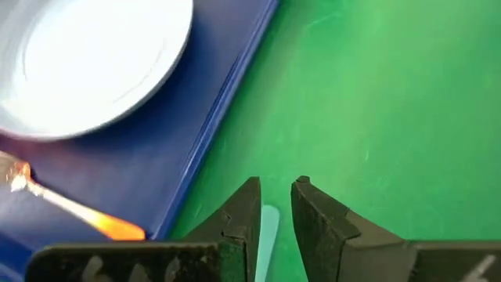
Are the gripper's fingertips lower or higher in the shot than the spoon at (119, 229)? The gripper's fingertips are higher in the shot.
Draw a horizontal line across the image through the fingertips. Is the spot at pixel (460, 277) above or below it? The spot at pixel (460, 277) appears below the fingertips in the image.
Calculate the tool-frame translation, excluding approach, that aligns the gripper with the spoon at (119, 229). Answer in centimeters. Move the gripper 13.0 centimeters left and 9.4 centimeters down.
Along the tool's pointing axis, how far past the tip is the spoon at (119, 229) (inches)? That'd be 3.5 inches.
